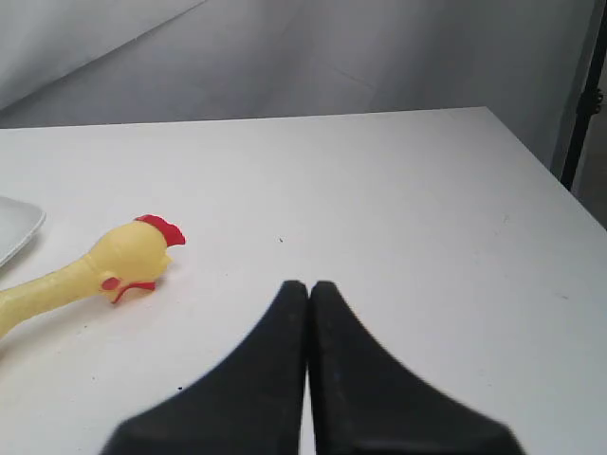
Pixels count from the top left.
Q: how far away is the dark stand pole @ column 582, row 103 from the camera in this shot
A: Approximately 76.9 centimeters.
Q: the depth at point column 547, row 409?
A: I'd say 28.7 centimeters.
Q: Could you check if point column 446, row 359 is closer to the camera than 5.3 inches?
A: No.
